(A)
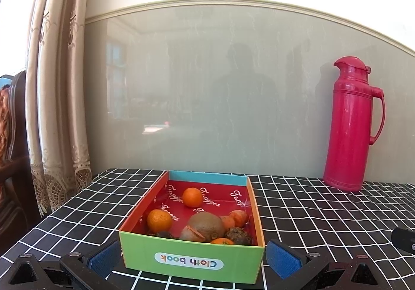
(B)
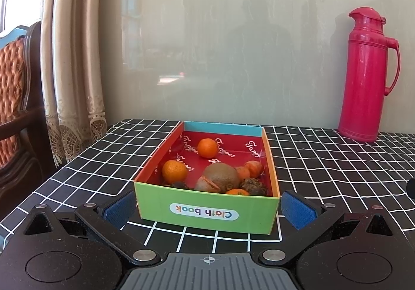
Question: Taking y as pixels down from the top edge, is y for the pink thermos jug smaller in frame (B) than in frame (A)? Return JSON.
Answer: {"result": "yes"}

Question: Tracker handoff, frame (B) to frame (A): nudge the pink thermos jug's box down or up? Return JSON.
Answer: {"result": "down"}

